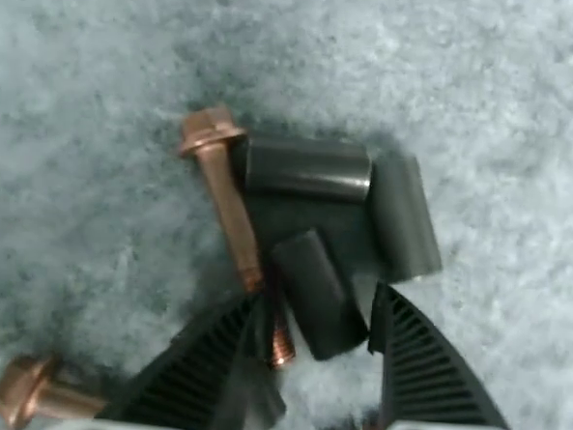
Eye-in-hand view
How far off is the dark sleeve at x=312, y=274 from whoever took this picture? Use centimetres. No need to be exact. Number only.
Answer: 12
How far off is the copper bolt at x=225, y=197 from whoever took this picture? Use centimetres. No need to be exact. Number only.
Answer: 12
How far off is pixel x=458, y=269 from whoever took this picture? Use centimetres. No need to be exact. Number only.
Answer: 13
How far off is pixel x=266, y=311 from whoever took this picture? Use centimetres. No need to be exact. Number only.
Answer: 12
How far off is pixel x=136, y=109 from whoever took this picture? Use centimetres. No need to be exact. Number only.
Answer: 13
How far off is pixel x=517, y=311 from whoever took this picture? Use centimetres. No need to be exact. Number only.
Answer: 13
Looking at this photo, what's the depth of pixel x=291, y=313? Use centimetres. No need to be exact. Number only.
Answer: 13
In three-dimensional space, how far apart are pixel x=425, y=66 and the dark sleeve at x=312, y=274? Use centimetres. No need to be exact. Number only.
Answer: 8
